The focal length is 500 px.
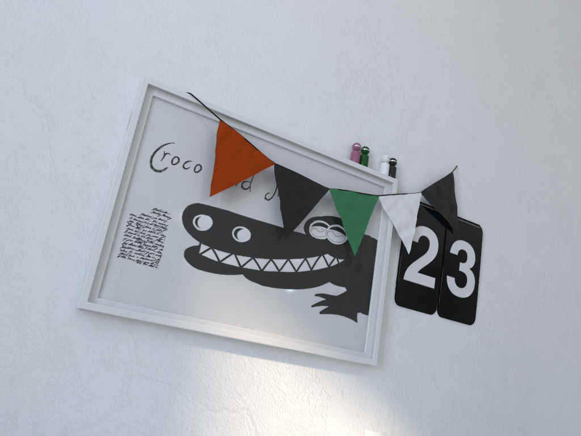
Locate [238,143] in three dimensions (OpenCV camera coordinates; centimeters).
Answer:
(-12, -17, 112)

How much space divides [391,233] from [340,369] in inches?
14.7

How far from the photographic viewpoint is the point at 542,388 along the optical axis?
61.4 inches

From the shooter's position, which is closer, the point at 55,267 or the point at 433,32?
the point at 55,267

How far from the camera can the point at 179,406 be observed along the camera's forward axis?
1.01 metres

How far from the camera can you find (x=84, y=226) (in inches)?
38.5

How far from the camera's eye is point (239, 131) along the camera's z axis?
3.79 feet

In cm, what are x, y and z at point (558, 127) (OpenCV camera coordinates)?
(98, -35, 184)

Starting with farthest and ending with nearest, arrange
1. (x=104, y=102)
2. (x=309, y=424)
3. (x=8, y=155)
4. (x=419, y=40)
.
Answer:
(x=419, y=40)
(x=309, y=424)
(x=104, y=102)
(x=8, y=155)

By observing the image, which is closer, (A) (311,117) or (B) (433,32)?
(A) (311,117)

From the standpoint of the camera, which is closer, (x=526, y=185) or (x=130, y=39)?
(x=130, y=39)

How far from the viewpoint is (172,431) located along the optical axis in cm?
100

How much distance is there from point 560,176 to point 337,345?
44.8 inches

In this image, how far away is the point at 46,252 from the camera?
0.94 meters

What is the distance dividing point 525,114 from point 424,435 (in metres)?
1.13

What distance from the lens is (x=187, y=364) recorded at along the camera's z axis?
40.7 inches

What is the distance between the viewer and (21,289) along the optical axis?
0.91 m

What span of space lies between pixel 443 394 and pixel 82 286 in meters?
0.97

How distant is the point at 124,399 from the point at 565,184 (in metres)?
1.62

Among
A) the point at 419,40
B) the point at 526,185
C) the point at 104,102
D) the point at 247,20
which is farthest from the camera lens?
the point at 526,185

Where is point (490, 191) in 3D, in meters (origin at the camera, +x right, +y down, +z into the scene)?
(0.63, -0.10, 1.59)

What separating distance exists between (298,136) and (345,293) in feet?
1.33

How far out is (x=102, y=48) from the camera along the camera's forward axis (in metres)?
1.05
